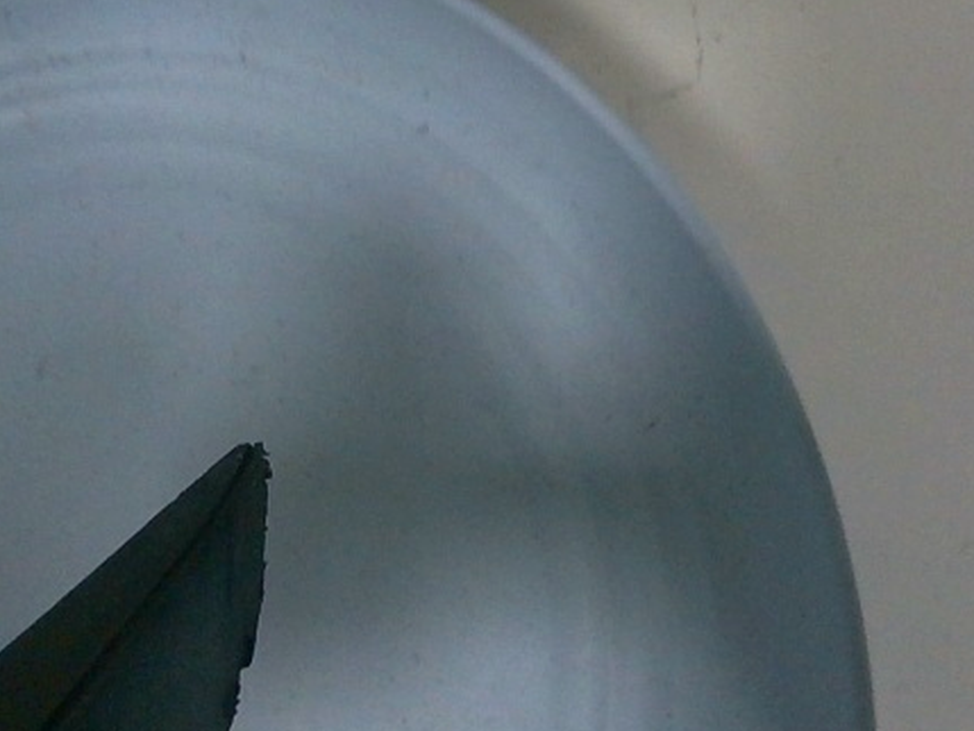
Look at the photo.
The separation between the fingertips and the blue plate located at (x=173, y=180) measures 9 centimetres.
